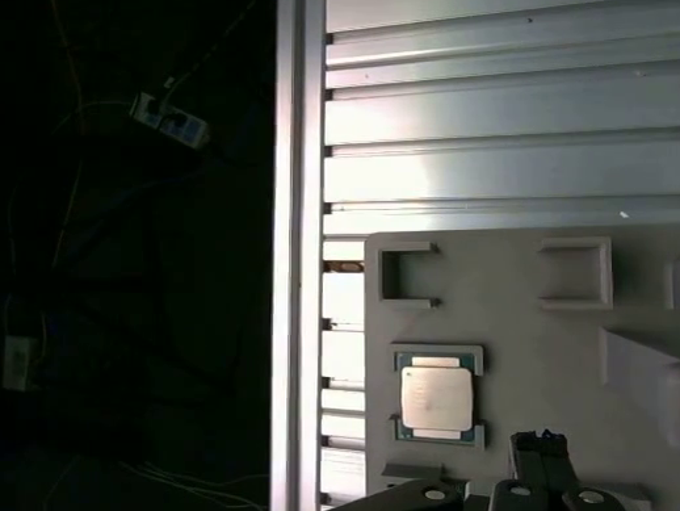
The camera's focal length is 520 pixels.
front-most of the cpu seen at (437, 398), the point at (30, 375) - The cpu seen at (437, 398)
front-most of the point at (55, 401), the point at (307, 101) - The point at (307, 101)
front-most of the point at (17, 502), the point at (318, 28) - The point at (318, 28)
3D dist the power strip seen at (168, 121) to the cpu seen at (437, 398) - 1.20 m
